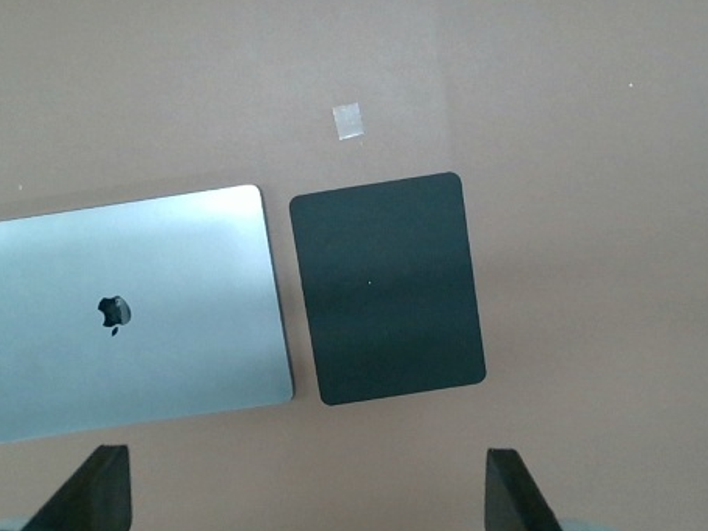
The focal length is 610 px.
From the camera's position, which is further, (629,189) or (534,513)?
(629,189)

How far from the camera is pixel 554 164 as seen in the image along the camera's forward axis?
1.861 feet

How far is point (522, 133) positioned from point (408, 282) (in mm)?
177

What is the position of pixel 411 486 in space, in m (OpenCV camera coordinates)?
(0.058, 0.221, 0.615)

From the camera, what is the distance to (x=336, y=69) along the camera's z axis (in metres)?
0.549

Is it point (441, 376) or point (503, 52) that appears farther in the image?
point (441, 376)

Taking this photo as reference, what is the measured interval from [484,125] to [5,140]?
45.0 centimetres

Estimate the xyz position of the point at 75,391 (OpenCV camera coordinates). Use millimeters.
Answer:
(-269, 121, 583)

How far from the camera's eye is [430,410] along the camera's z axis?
1.979 feet

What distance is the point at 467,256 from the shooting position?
0.579 meters

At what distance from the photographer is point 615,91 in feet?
1.826

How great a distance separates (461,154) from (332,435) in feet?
0.986

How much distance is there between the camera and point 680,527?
0.627 metres

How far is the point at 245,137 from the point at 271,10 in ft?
0.390

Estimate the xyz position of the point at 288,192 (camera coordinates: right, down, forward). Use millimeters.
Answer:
(-62, -69, 567)

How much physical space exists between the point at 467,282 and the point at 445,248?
40mm

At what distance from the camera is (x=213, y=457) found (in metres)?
0.606

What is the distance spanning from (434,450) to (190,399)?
24.5 centimetres

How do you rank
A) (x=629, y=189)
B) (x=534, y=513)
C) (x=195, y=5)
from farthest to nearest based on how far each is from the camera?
(x=629, y=189), (x=195, y=5), (x=534, y=513)

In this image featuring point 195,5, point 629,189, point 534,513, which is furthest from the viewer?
point 629,189

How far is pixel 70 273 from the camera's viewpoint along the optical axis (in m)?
0.564

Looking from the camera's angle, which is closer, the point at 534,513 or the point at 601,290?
the point at 534,513

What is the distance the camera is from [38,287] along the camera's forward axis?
0.566 m
